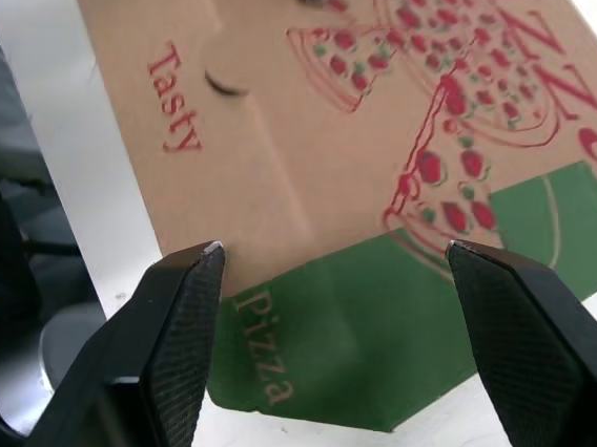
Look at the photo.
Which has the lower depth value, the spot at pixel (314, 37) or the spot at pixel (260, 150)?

spot at pixel (260, 150)

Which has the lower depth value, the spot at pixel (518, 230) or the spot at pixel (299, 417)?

spot at pixel (299, 417)

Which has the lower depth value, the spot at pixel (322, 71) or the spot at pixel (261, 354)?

spot at pixel (261, 354)

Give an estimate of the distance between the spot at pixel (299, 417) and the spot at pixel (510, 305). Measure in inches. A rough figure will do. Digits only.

2

